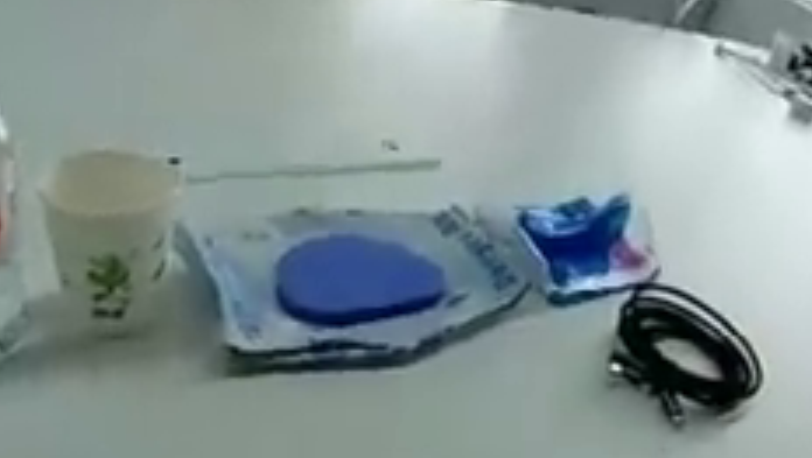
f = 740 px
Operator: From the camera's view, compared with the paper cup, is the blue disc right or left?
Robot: right
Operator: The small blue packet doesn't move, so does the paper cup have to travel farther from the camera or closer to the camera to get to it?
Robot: farther
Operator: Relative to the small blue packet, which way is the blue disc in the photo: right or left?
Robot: left
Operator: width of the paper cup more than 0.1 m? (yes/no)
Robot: No
